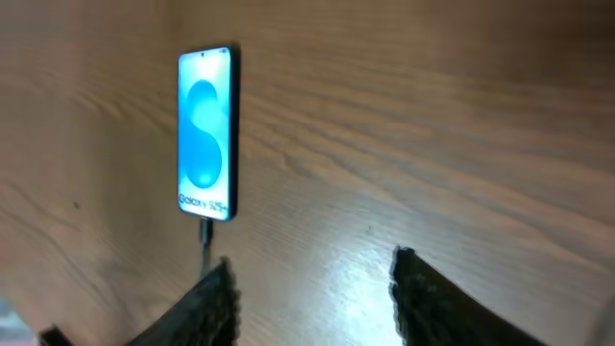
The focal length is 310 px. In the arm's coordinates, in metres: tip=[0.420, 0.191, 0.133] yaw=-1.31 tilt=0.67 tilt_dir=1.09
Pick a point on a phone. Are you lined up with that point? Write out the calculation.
Phone: at (208, 66)
Where the gripper would land if lowered vertically: (405, 223)
Offset right in the image ≈ -0.172 m
Offset up in the image ≈ 0.131 m
Image right, in the arm's axes = (cos(yaw), sin(yaw)) = (cos(-1.31), sin(-1.31)) = (0.258, -0.966)
Image up, in the arm's axes = (-sin(yaw), cos(yaw)) = (0.966, 0.258)
Move = offset right * image right + offset up * image up = -0.172 * (0.258, -0.966) + 0.131 * (0.966, 0.258) = (0.082, 0.200) m
Target = tip + move = (0.420, 0.191) + (0.082, 0.200) = (0.502, 0.391) m
Distance to move = sqrt(0.082^2 + 0.200^2) = 0.216 m
Lined up (within 0.02 m)? 0.216 >= 0.02, so no
